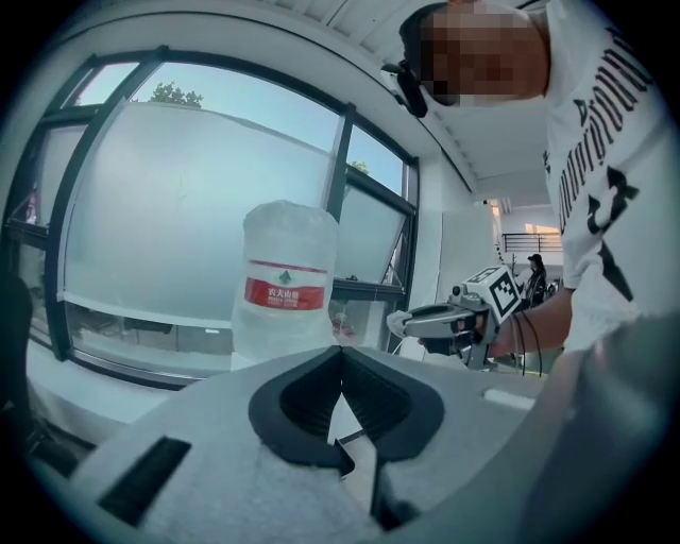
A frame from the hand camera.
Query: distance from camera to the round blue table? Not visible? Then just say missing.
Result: missing
Query: Give a pixel on a red label, and its distance along the optical axis in mm. Not visible? Then just say missing.
Result: (284, 282), 338 mm
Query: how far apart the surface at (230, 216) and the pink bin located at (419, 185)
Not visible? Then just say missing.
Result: missing
